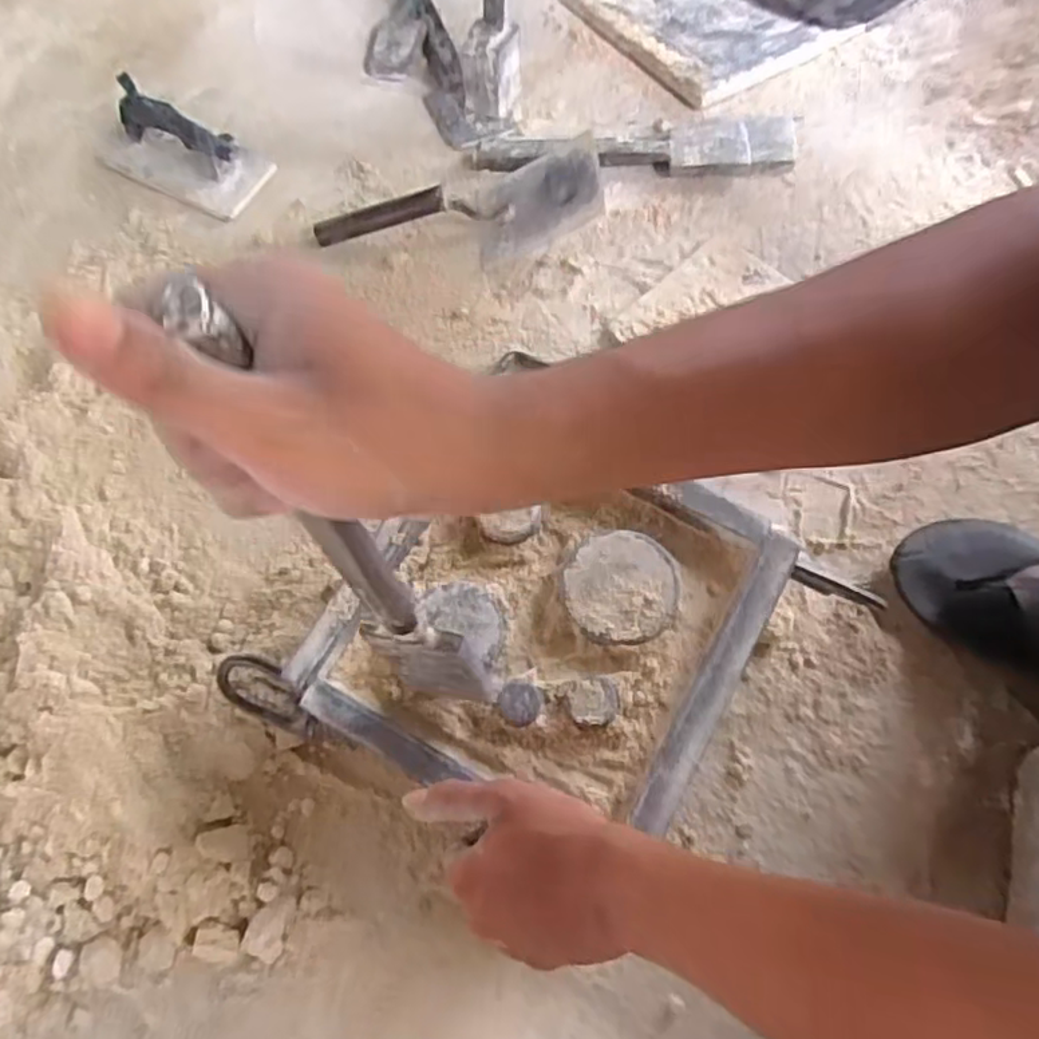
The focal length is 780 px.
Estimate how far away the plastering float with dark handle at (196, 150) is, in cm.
80.4
